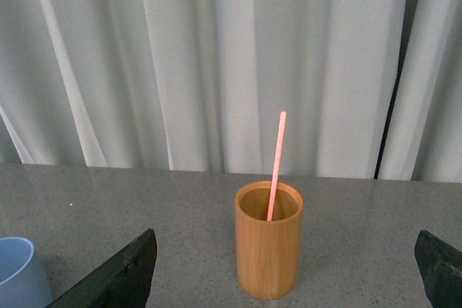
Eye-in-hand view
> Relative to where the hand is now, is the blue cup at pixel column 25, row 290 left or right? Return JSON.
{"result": "left"}
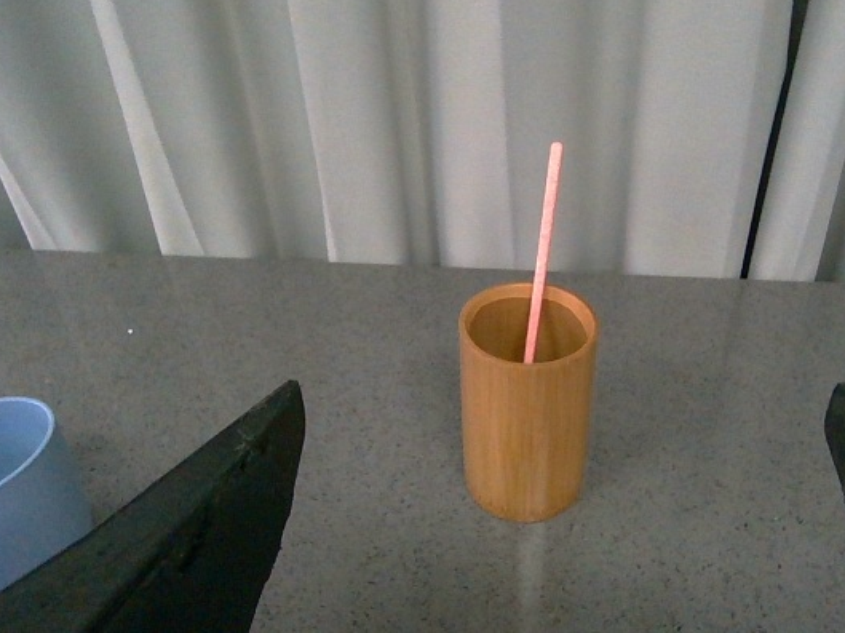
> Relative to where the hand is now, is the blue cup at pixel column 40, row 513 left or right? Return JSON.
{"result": "left"}
